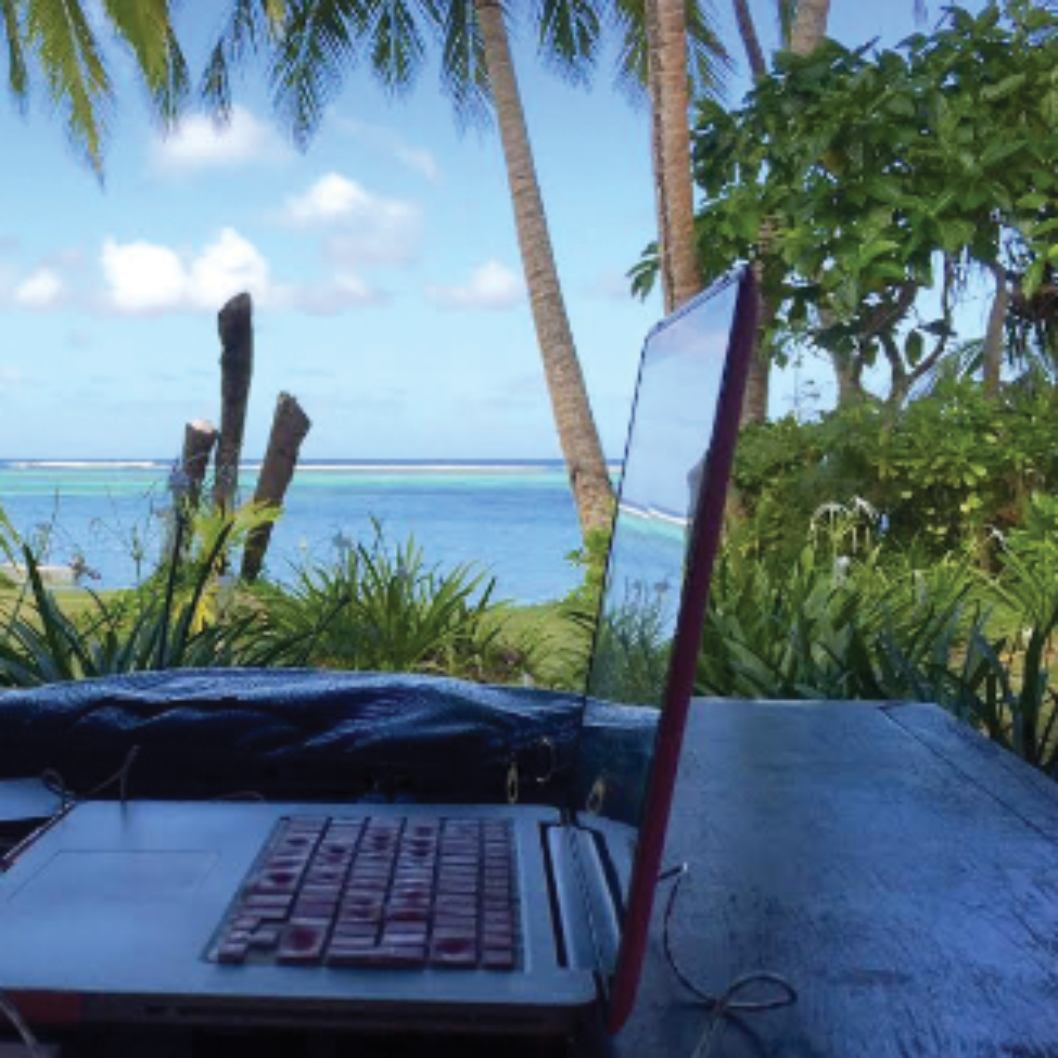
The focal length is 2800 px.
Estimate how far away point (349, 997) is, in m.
0.915
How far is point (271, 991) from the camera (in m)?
0.920
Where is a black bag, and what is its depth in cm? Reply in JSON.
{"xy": [278, 734], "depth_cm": 136.6}
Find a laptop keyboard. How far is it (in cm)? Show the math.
Position in the image: (379, 896)
Endpoints: (229, 909), (515, 887)
Size in the image = sqrt((515 - 229)**2 + (909 - 887)**2) = 287 px
Physical size ~ 10.6 cm
Depth = focal length * physical size / size in the image = 2800 * 10.6 / 287 = 103.4 cm
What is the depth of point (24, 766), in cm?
140.2
